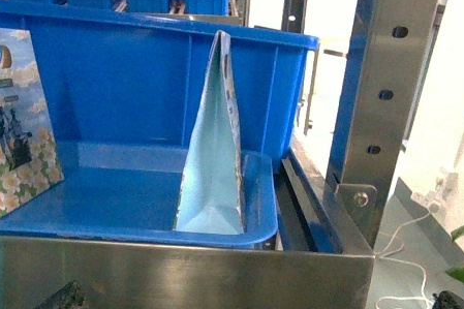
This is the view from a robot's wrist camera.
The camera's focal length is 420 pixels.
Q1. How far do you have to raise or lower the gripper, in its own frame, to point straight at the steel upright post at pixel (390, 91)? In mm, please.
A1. It's 24 mm down.

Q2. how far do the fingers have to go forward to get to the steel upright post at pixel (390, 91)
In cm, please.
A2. About 27.3 cm.

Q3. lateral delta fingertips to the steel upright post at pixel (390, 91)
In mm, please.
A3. 129 mm to the right, more or less.

